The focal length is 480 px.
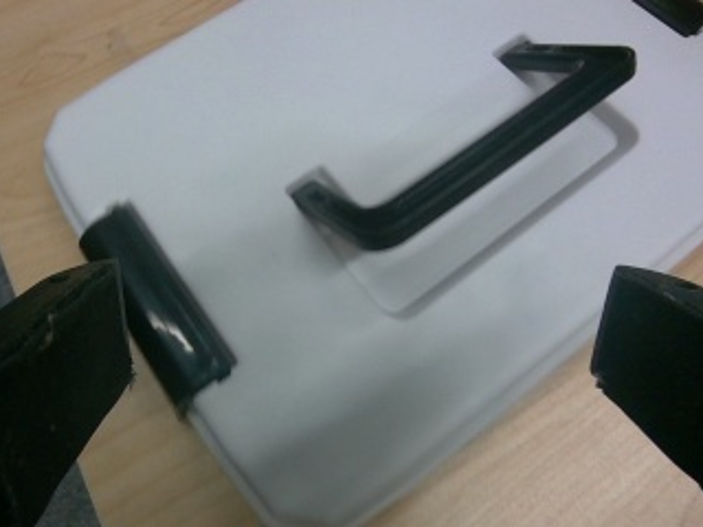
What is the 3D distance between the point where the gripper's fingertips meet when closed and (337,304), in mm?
35

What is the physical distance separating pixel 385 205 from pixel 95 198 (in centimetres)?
10.1

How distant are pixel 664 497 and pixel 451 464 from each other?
6.6 cm

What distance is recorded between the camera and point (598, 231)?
6.21 inches

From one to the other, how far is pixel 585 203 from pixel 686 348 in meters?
0.094

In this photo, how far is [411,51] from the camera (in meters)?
0.183

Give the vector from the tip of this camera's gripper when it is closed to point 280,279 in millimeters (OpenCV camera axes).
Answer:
(-24, -2, 36)

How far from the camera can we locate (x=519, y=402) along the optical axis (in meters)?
0.166

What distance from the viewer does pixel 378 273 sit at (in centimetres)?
15.5

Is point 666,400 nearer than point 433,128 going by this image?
Yes

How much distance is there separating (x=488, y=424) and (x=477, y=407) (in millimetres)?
28

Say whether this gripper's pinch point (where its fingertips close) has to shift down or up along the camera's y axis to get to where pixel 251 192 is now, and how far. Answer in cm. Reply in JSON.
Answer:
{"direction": "up", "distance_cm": 3.2}

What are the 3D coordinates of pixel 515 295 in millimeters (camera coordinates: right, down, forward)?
(50, 10, 150)

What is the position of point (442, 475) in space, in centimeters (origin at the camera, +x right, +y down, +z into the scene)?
(2.9, 6.9, 15.7)

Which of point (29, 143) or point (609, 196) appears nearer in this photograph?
point (609, 196)

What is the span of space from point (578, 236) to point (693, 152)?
0.053 meters

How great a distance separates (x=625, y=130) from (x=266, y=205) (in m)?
0.128

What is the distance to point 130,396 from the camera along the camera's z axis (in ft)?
0.534

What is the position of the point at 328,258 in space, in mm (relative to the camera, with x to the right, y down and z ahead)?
(-8, -2, 153)

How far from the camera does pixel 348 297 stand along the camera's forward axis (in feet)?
0.487

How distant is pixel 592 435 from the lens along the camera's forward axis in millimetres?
163

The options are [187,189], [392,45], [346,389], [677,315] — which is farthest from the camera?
[392,45]

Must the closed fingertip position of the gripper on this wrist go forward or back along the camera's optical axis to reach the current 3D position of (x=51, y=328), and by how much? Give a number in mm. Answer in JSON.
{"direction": "back", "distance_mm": 50}

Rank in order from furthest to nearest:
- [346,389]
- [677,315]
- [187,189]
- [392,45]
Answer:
[392,45] → [187,189] → [346,389] → [677,315]

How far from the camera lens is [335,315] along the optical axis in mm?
147

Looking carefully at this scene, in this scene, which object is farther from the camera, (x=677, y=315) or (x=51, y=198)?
(x=51, y=198)

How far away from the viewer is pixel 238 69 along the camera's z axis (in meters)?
0.178
